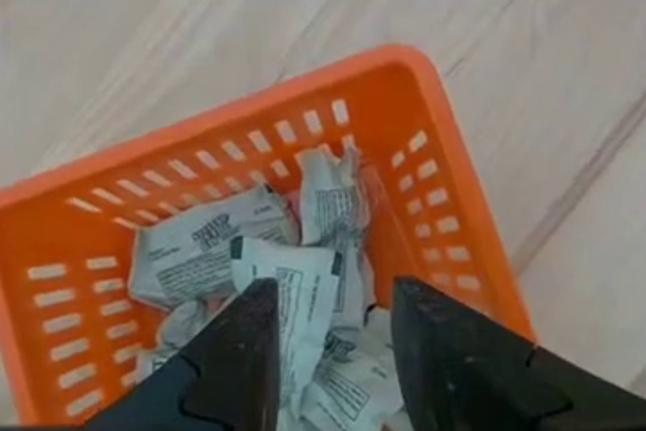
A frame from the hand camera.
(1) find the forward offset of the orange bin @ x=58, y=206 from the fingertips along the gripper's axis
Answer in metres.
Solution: The orange bin @ x=58, y=206 is 0.039 metres ahead.
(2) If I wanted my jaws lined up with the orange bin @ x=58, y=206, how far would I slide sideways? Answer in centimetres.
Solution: 6.5 centimetres to the left, approximately.
